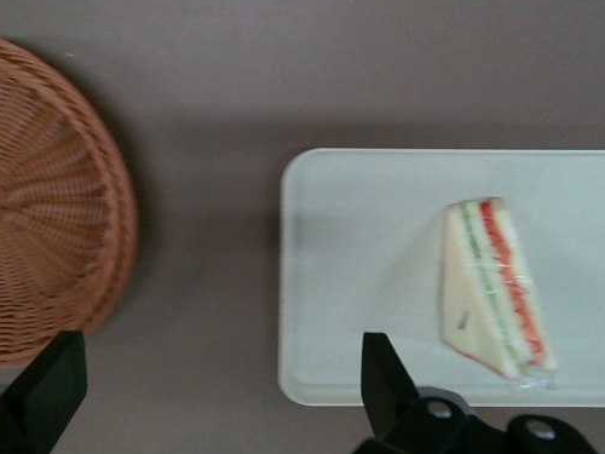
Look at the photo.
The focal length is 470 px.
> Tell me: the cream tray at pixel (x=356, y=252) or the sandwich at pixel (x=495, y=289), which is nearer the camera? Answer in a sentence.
The sandwich is closer to the camera.
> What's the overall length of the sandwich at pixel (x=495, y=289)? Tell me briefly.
Approximately 14.6 centimetres.
